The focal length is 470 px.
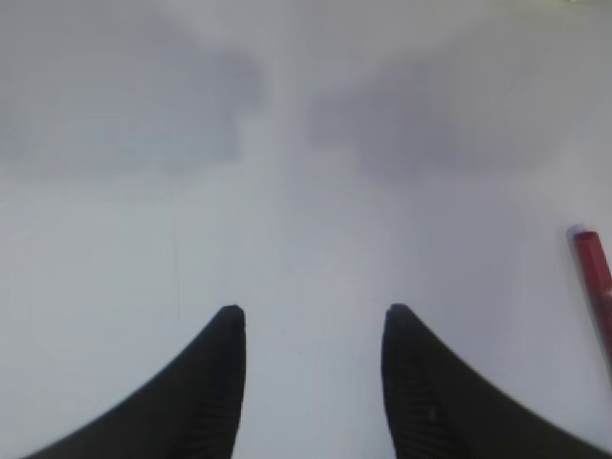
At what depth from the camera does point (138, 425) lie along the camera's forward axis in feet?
0.228

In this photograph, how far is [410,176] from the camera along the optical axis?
236 mm

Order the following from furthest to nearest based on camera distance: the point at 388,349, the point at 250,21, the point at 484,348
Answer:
the point at 484,348 → the point at 250,21 → the point at 388,349

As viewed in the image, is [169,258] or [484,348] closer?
[169,258]

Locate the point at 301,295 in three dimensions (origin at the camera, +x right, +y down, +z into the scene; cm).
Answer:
(-0.2, 4.1, 23.7)

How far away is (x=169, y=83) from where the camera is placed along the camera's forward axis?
0.207 metres

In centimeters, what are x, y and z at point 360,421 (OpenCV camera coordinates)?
(2.9, 11.2, 25.7)

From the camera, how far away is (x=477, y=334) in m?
0.260

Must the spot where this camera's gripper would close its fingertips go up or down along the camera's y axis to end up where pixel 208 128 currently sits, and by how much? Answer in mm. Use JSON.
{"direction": "up", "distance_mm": 70}

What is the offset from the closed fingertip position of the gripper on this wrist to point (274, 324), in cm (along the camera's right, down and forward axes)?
(-1.8, 2.4, 11.6)

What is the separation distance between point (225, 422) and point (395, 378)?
38mm

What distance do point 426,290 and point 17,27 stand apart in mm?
222

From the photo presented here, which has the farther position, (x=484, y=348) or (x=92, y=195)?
(x=484, y=348)

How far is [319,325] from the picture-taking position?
241mm

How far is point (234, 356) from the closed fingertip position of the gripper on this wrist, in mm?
25

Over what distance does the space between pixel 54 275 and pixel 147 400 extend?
0.161 meters

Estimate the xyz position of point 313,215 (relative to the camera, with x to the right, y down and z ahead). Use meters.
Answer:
(0.004, 0.001, 0.230)

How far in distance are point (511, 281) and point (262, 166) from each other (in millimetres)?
149

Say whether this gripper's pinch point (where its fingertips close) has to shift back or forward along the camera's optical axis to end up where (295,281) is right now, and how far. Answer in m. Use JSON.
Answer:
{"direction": "forward", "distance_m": 0.114}

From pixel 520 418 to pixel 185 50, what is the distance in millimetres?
189

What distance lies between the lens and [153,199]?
21.4 cm

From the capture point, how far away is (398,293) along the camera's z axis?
24.7 cm

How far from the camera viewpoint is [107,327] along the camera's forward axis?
0.221 m

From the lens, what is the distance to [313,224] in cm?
23.1

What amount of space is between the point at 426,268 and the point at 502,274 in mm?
45

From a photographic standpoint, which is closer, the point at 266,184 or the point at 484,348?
the point at 266,184

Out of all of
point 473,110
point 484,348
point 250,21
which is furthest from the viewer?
point 484,348
